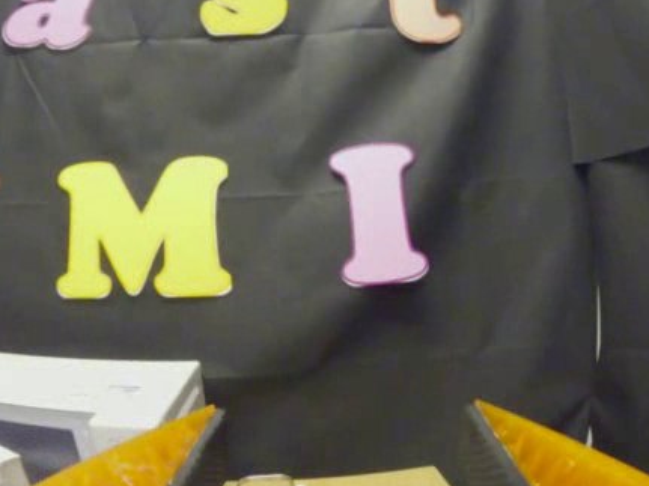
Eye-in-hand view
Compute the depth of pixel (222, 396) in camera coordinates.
827 millimetres
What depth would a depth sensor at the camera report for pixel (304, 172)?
885 millimetres
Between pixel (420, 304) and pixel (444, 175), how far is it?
280 millimetres
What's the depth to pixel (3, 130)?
825 millimetres
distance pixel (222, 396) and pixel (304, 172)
494 millimetres
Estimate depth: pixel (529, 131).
918 millimetres
